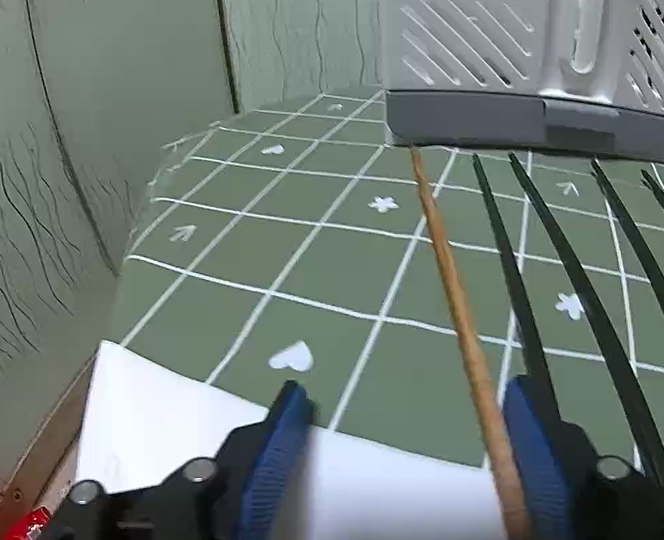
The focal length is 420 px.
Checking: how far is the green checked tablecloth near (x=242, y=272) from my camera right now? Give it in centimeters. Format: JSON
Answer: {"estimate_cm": 18.5}
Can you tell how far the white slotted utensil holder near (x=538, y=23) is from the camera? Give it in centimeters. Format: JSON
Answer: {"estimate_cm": 19.7}
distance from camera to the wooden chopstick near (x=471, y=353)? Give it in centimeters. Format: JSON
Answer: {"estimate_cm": 13.4}
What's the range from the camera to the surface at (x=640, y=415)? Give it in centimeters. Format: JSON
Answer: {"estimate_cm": 10.1}
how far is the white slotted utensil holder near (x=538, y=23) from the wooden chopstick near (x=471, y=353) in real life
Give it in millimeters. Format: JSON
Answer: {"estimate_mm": 206}
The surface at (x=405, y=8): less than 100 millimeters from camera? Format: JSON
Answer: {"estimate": false}
